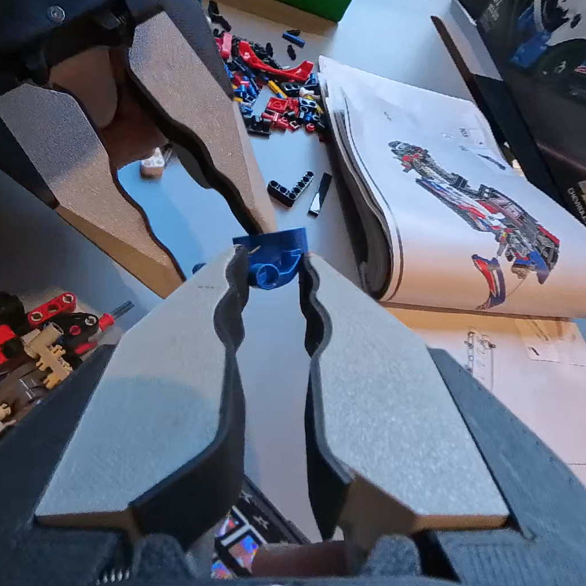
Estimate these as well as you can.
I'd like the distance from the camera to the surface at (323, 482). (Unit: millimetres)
The camera is 74 millimetres from the surface at (323, 482).
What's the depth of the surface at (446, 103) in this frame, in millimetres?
Roughly 504 millimetres.
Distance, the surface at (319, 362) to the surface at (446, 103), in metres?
roughly 0.492 metres
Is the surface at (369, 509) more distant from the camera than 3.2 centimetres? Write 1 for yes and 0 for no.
1
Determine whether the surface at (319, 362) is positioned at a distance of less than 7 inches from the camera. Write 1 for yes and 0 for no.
1
